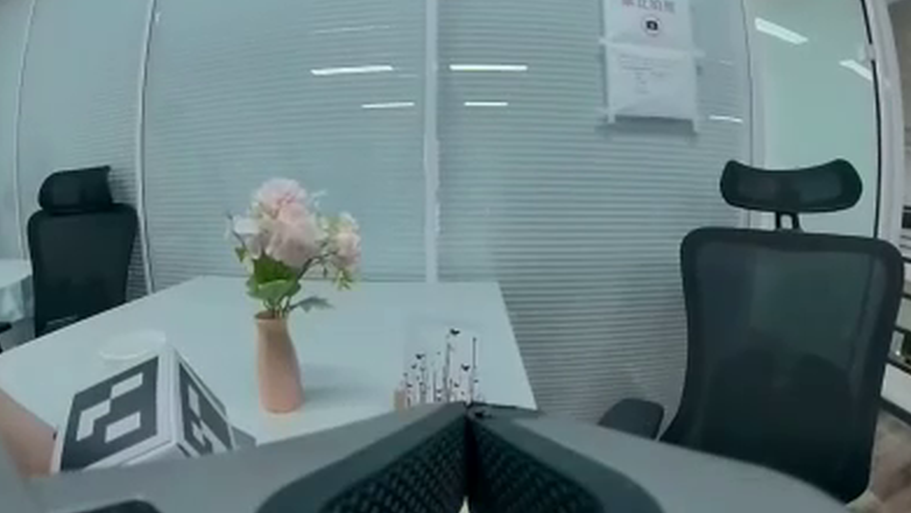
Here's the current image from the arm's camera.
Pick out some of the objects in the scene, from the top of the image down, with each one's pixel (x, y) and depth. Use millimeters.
1. white paper sign: [641, 80]; 994 mm
2. pink flower vase: [280, 385]; 410 mm

